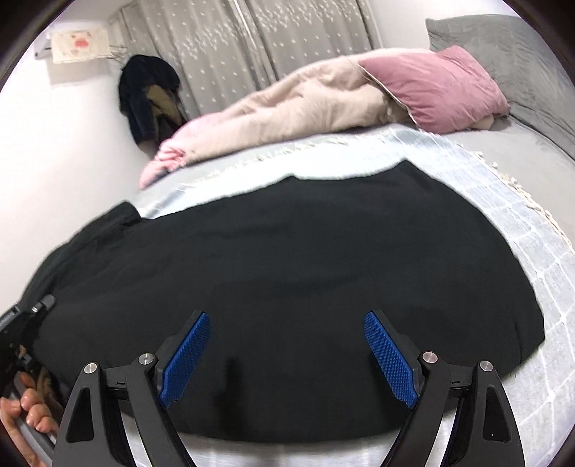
**Question:** please estimate depth for the spot at pixel (251, 68)
Measure in cm.
**Answer:** 162.1 centimetres

**Question:** What's nearer the camera in this picture, the spot at pixel (248, 111) or the spot at pixel (347, 100)?
**Answer:** the spot at pixel (347, 100)

**Question:** Find the distance between the spot at pixel (294, 154) and the camera. Measure in cm.
**Answer:** 57.6 centimetres

**Question:** Let me check the distance from the spot at pixel (152, 142) to the spot at pixel (211, 80). Measure in cm.
**Answer:** 86.5 centimetres

